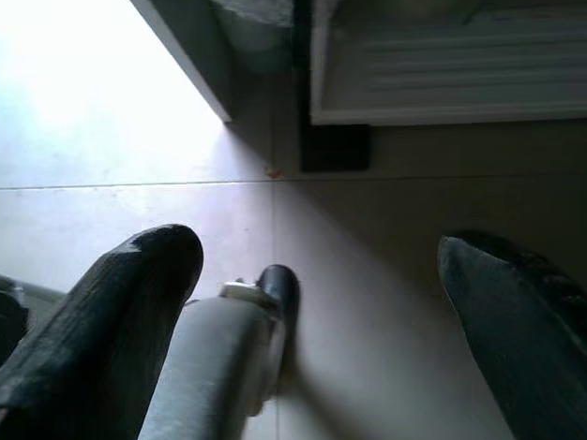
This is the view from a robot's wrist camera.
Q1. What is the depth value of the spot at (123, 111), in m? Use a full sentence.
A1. From the viewpoint of this photo, the spot at (123, 111) is 0.665 m away.

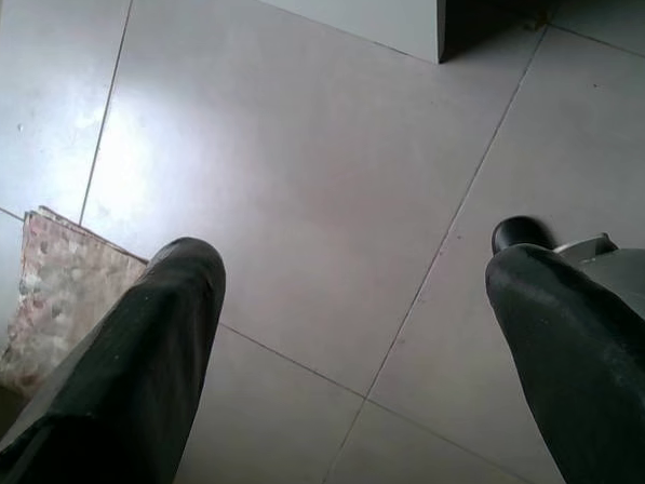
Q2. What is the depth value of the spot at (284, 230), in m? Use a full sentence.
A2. From the viewpoint of this photo, the spot at (284, 230) is 0.672 m away.

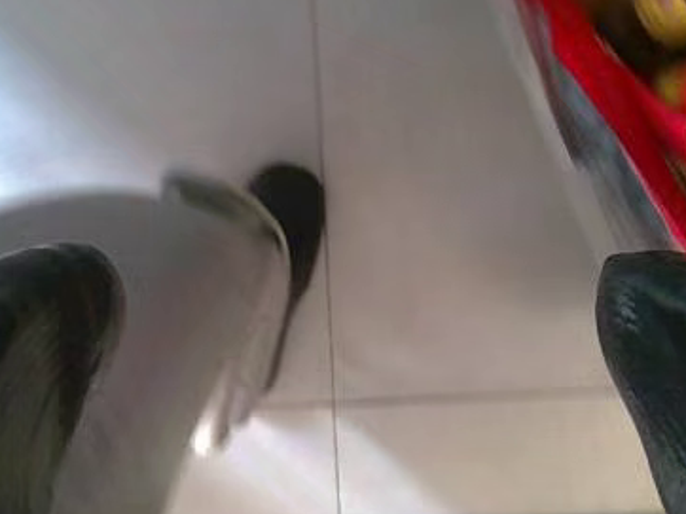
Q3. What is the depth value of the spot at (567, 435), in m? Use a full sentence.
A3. From the viewpoint of this photo, the spot at (567, 435) is 0.671 m away.

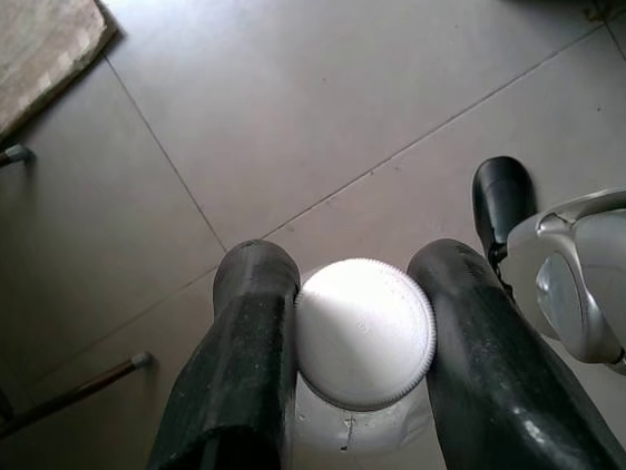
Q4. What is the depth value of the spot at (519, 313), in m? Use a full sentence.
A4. From the viewpoint of this photo, the spot at (519, 313) is 0.068 m away.

